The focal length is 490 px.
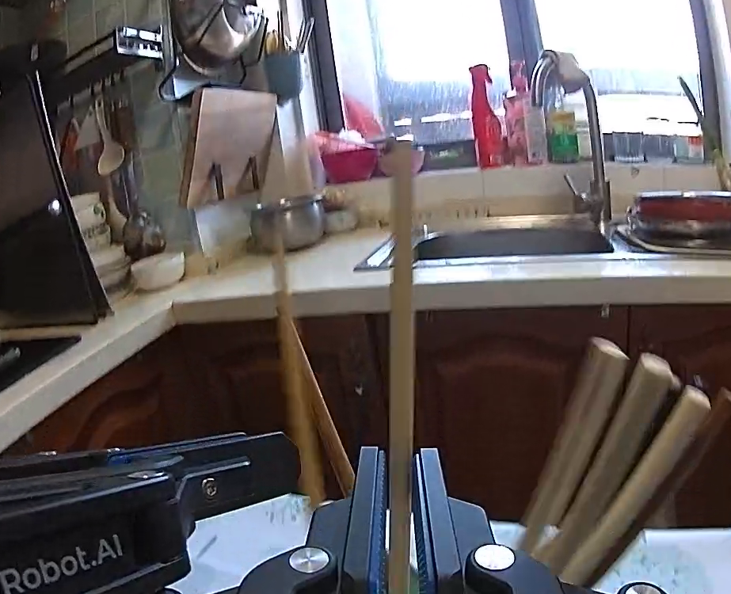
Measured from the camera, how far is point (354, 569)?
0.235 feet

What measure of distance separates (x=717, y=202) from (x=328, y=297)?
58.1 centimetres

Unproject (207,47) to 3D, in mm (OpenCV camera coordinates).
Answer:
(-302, -480, 817)

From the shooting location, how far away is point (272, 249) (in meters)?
0.898

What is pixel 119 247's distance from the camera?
858mm

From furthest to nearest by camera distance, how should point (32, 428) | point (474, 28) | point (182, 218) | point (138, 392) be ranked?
point (474, 28) > point (182, 218) > point (138, 392) > point (32, 428)

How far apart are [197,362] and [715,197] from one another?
0.812 m

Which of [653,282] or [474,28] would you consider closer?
[653,282]

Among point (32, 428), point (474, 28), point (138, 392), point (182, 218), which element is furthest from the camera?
point (474, 28)

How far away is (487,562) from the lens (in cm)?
6.8

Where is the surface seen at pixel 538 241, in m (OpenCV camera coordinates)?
(0.281, -0.095, 0.767)

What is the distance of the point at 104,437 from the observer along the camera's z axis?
0.589 m

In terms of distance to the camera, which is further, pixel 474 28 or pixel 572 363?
pixel 474 28

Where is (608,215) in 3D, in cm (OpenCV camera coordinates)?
(46.3, -16.5, 85.5)

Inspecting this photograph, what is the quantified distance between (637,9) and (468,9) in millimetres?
443

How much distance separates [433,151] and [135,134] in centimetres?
64.5

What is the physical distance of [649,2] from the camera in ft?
3.035

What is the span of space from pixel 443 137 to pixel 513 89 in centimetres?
22.2

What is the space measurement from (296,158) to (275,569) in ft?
3.571

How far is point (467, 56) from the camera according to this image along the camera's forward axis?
1.151 m

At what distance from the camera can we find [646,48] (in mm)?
959

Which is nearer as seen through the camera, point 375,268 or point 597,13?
point 375,268

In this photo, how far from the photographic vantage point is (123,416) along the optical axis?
0.626 metres
